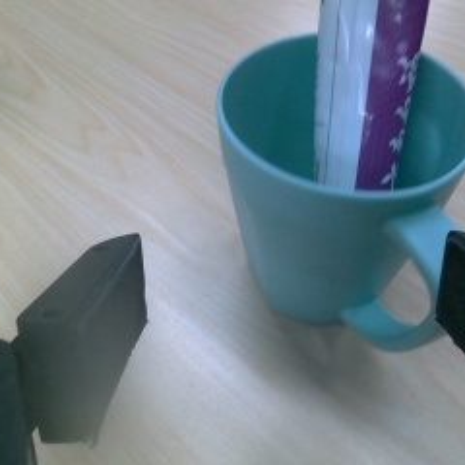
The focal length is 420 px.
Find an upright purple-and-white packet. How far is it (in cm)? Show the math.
Position in the image: (372, 88)
Opposite edges: (317, 89), (410, 96)
Span in pixels = √((410 − 317)² + (96 − 89)²) = 93 px
Physical span ≈ 3.3 cm
Distance = focal length × physical span / span in pixels = 420 × 3.3 / 93 = 14.9 cm
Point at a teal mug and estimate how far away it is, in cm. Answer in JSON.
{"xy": [330, 223], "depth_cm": 12.6}
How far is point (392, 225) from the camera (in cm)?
12.1
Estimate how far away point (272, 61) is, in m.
0.165
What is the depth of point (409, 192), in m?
0.115
